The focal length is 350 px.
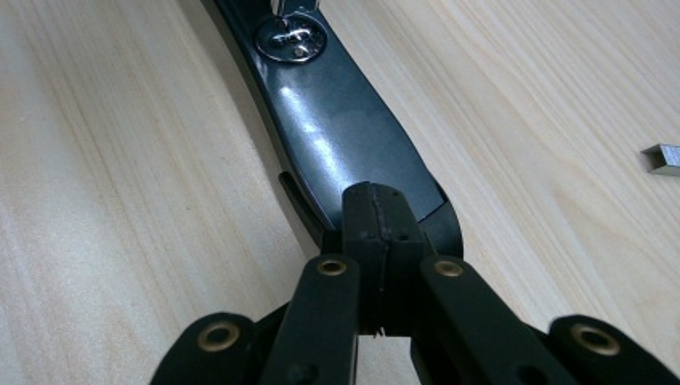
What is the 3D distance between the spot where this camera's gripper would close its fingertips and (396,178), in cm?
2.0

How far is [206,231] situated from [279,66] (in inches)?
2.54

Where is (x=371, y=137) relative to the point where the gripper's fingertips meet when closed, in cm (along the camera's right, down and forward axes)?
(0.3, -2.7, 1.5)

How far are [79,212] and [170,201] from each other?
26 mm

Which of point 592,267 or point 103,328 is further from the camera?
point 592,267

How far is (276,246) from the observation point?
120mm

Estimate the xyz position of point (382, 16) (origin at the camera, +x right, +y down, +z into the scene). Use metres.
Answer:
(0.021, -0.088, 0.173)

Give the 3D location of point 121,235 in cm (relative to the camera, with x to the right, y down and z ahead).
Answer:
(-6.9, 1.3, 10.9)

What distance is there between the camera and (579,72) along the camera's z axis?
19.9cm

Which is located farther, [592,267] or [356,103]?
[592,267]

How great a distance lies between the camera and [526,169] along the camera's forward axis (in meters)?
0.162

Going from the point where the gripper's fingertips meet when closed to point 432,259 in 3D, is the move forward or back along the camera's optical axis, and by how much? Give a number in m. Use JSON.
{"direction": "back", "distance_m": 0.038}

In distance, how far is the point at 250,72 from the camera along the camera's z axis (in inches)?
4.98

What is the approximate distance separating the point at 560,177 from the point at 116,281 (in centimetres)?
18.7

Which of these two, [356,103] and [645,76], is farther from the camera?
[645,76]

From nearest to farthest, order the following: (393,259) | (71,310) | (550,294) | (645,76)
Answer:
(393,259), (71,310), (550,294), (645,76)

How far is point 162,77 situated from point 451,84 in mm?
127

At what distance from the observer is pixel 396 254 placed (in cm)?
7.6

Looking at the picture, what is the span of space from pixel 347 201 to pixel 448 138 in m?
0.085

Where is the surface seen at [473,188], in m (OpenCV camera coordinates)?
(0.058, -0.002, 0.151)

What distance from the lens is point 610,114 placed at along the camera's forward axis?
19.2cm

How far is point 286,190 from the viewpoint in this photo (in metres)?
0.125

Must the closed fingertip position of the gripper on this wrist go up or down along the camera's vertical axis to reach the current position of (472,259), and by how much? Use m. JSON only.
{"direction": "down", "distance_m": 0.020}

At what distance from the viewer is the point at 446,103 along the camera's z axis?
0.164 meters

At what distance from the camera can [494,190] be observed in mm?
153

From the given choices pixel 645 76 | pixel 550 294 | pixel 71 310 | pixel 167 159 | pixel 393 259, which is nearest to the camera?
pixel 393 259

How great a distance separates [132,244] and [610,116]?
238 mm
